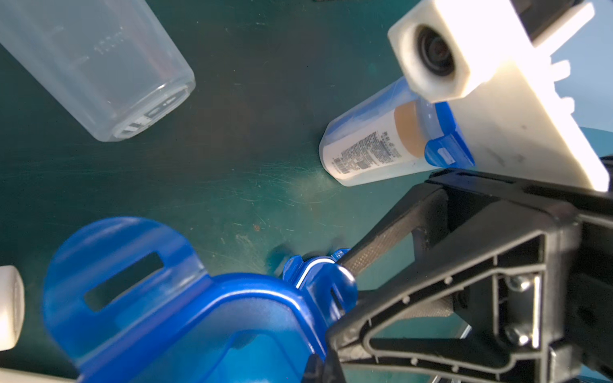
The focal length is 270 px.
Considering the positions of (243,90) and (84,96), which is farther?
(243,90)

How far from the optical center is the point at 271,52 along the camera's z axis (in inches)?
10.34

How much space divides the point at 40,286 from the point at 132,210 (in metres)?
0.059

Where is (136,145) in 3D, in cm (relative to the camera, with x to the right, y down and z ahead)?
(-11.7, -2.9, 19.5)

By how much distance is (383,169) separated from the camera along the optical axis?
9.56 inches

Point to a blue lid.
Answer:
[191, 339]

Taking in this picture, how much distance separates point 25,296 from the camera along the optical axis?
158 mm

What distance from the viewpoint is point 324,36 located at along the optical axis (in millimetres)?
302

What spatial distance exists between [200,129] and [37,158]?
0.310 feet

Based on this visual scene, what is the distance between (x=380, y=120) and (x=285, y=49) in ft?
0.406

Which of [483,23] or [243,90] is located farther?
[243,90]

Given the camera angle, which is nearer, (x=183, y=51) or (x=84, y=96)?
(x=84, y=96)

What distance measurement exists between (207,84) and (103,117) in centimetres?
10.1

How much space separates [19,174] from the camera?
0.163 meters

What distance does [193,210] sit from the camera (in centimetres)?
21.1

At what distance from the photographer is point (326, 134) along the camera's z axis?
272mm

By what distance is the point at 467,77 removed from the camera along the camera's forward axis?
8.0cm

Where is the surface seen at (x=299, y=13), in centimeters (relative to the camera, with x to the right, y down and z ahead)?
(-0.6, -17.1, 28.6)
